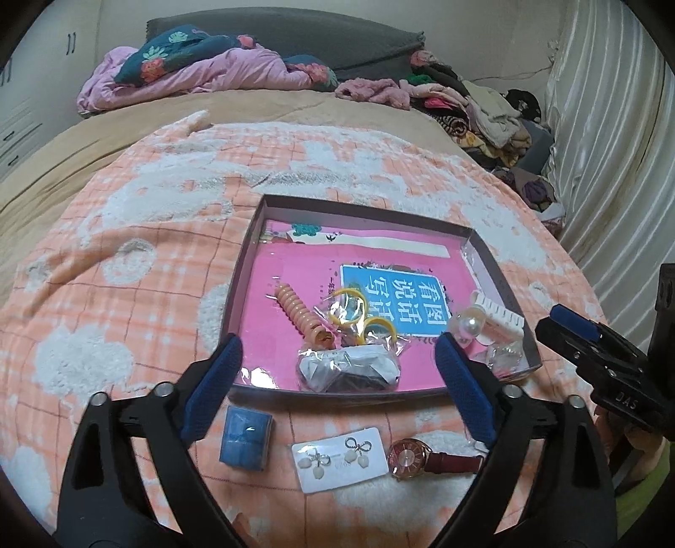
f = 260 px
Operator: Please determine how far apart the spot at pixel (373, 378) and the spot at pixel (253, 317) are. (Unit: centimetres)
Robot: About 11.8 centimetres, straight-line.
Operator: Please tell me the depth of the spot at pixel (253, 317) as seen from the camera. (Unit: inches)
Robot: 8.8 inches from the camera.
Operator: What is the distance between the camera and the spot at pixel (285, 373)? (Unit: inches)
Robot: 7.6 inches.
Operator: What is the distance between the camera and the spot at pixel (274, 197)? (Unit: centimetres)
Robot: That's 30.4 centimetres.
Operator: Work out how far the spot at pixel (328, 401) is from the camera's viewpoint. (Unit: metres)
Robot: Its depth is about 0.166 metres.
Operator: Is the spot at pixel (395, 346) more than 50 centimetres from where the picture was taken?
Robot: Nope.
